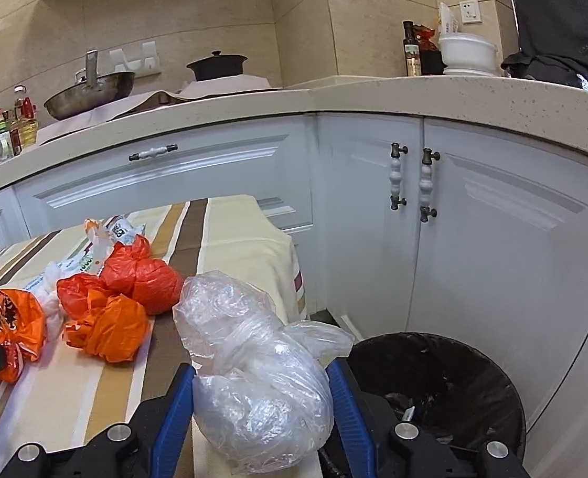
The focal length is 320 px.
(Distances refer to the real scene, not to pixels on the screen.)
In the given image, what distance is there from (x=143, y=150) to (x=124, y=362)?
636 mm

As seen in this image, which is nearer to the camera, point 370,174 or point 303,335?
point 303,335

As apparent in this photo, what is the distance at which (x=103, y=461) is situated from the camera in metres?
0.051

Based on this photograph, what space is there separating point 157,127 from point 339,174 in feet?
1.444

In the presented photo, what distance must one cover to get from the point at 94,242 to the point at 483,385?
19.36 inches

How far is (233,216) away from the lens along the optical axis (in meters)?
0.410

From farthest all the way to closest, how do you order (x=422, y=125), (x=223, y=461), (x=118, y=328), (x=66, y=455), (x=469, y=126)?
(x=422, y=125), (x=469, y=126), (x=118, y=328), (x=223, y=461), (x=66, y=455)

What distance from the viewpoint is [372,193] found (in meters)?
0.646

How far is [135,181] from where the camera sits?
0.697 metres

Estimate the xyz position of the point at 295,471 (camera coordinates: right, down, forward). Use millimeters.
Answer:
(3, 93, 105)

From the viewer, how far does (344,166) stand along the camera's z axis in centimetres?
73.4

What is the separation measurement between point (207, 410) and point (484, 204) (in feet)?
1.377

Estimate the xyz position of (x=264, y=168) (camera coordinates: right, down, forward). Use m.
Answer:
(-0.073, -0.180, 0.807)

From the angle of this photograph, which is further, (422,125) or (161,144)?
(161,144)

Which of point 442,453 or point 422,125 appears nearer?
point 442,453

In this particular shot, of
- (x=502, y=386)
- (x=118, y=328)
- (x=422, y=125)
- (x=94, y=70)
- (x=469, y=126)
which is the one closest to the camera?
(x=118, y=328)

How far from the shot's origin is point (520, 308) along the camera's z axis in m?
0.338

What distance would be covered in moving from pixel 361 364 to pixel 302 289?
0.514 feet

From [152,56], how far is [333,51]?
662mm

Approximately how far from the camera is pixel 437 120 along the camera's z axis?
424mm

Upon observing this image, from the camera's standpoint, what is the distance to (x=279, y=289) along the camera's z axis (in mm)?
243

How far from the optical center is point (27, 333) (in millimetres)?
153

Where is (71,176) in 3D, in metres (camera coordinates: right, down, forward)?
(-0.522, -0.174, 0.628)
